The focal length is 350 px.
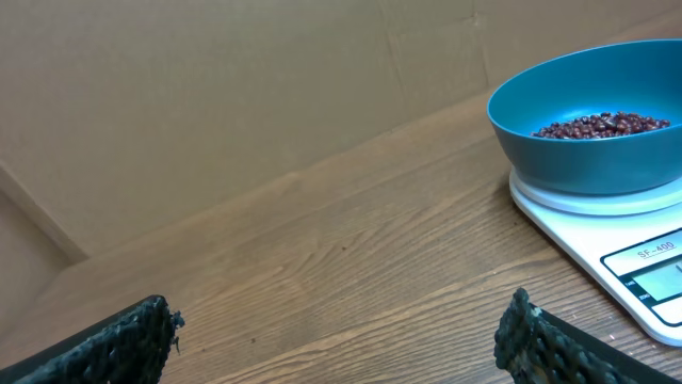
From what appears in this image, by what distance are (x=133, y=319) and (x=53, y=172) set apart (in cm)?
66.4

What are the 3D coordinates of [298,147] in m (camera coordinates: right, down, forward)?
(-0.078, -0.080, 0.614)

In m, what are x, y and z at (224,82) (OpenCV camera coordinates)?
(-0.189, -0.176, 0.549)

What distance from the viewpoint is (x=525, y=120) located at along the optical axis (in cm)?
35.1

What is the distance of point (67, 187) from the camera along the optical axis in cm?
59.0

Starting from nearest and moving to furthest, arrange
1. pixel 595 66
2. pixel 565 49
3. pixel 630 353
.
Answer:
pixel 630 353, pixel 595 66, pixel 565 49

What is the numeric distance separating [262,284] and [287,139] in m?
0.288

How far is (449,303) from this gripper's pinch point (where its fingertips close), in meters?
0.214

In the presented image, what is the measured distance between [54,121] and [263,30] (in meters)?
0.360

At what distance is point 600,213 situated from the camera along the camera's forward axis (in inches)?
10.44

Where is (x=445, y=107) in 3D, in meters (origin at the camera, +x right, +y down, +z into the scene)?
(0.177, -0.148, 0.596)

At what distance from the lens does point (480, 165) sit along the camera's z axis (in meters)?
0.421

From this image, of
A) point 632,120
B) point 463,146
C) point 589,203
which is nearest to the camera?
point 589,203

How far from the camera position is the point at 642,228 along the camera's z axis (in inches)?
9.70

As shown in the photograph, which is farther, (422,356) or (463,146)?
(463,146)

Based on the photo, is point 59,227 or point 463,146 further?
point 59,227

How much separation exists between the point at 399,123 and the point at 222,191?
34.3 centimetres

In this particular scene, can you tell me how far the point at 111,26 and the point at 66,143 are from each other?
20.8 cm

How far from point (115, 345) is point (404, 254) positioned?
0.974ft

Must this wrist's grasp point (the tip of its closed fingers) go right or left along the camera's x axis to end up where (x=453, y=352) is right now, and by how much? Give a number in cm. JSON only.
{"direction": "right", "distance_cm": 8.1}

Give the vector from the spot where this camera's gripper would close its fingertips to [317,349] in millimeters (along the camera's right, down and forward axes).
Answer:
(-21, 100, 200)

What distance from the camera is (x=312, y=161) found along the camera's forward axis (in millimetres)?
624

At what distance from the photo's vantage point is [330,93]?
22.78 inches

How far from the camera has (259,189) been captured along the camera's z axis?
2.016ft

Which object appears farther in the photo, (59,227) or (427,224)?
(59,227)

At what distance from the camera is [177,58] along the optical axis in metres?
0.523

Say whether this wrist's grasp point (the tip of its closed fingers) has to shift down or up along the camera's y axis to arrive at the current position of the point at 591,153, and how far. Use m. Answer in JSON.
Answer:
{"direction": "up", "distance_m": 0.061}
